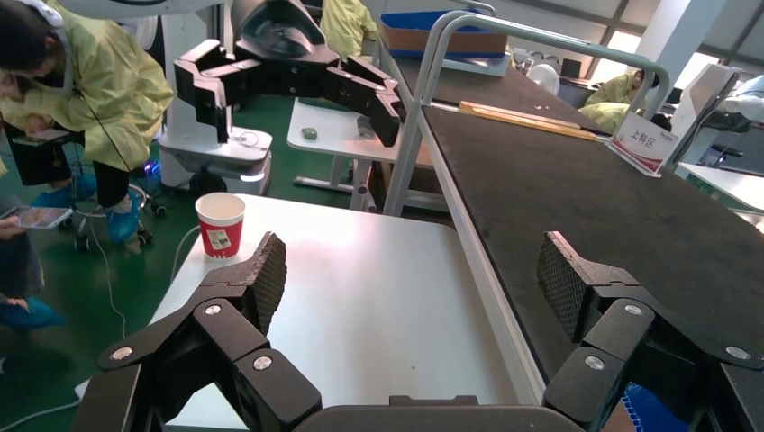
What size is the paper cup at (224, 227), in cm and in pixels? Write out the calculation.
Physical size ~ 11.4 cm
Edges: (217, 193), (230, 256)
Size in pixels = sqrt((230 - 217)**2 + (256 - 193)**2) = 64 px
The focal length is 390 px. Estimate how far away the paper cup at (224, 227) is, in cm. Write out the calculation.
Distance from the camera = focal length * physical size / size in pixels = 390 * 11.4 / 64 = 69.5 cm
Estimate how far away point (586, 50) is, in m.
0.923
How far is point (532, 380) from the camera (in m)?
0.365
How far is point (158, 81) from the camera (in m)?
1.496
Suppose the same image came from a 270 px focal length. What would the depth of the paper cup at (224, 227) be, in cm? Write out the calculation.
Distance from the camera = focal length * physical size / size in pixels = 270 * 11.4 / 64 = 48.1 cm
